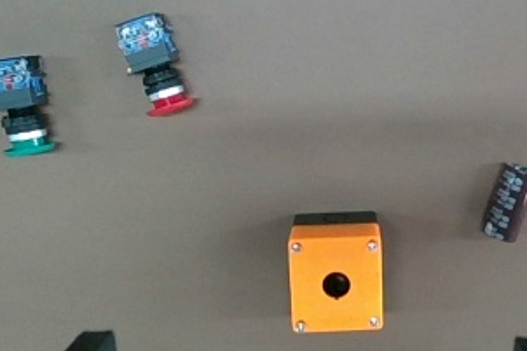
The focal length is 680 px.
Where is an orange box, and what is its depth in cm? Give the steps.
Pixel: (335, 248)
Opposite edges: (334, 214), (338, 331)
Apparent size = sqrt((338 - 334)^2 + (331 - 214)^2) = 117 px
Actual size ≈ 9.2 cm
Depth = focal length * actual size / apparent size = 680 * 9.2 / 117 = 53.5 cm
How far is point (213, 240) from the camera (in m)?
0.584
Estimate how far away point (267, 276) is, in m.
0.592
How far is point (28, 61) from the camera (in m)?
0.532
